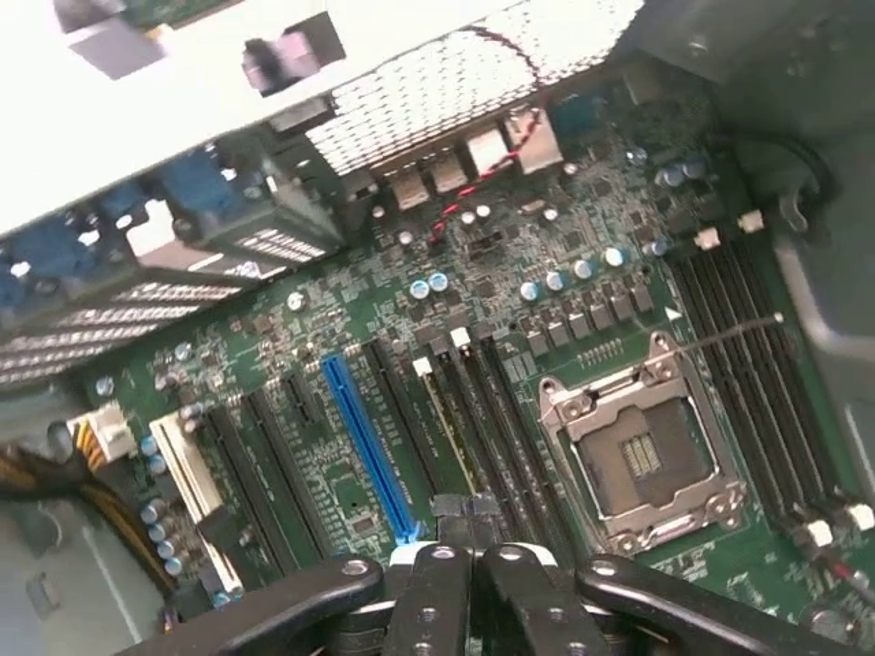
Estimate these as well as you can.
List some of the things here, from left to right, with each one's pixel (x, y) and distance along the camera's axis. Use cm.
1. black yellow power cable: [23, 476]; 19.0 cm
2. black yellow power cable: [85, 440]; 22.6 cm
3. green computer motherboard: [327, 403]; 25.5 cm

